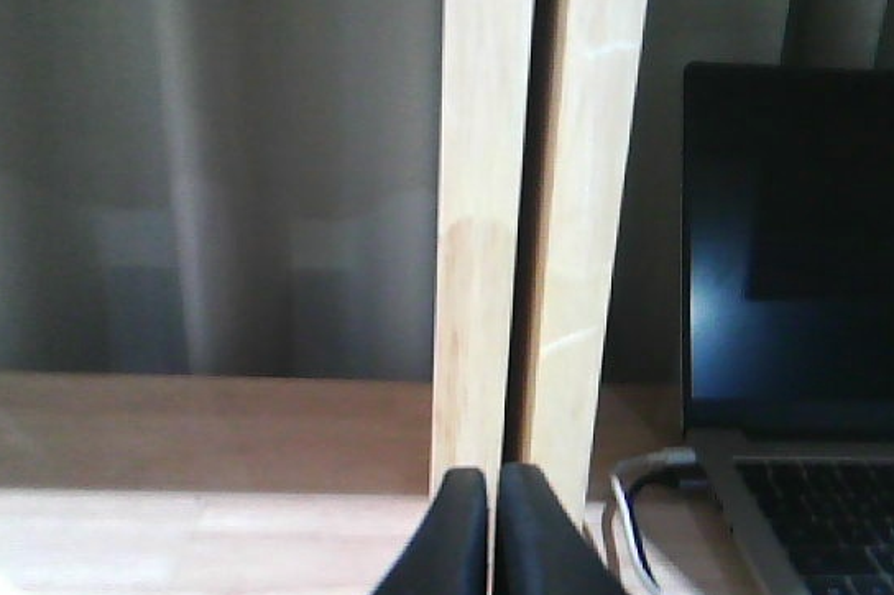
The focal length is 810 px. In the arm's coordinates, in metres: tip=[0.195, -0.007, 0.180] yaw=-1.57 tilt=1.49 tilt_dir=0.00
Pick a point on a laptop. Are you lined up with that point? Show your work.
Laptop: pixel (853, 372)
Spot straight below the gripper: below the image
Error right in the image ≈ 0.219 m
Error up in the image ≈ 0.306 m
Image right, in the arm's axes = (cos(yaw), sin(yaw)) = (cos(-1.57), sin(-1.57)) = (0.001, -1.000)
Image up, in the arm's axes = (-sin(yaw), cos(yaw)) = (1.000, 0.001)
Move = error right × image right + error up × image up = 0.219 × (0.001, -1.000) + 0.306 × (1.000, 0.001) = (0.306, -0.219) m
Goal = tip + move = (0.195, -0.007) + (0.306, -0.219) = (0.501, -0.226) m
Length of the move = √(0.306² + (-0.219)²) = 0.376 m
Lined up (within 0.02 m)? 0.376 ≥ 0.02, so no
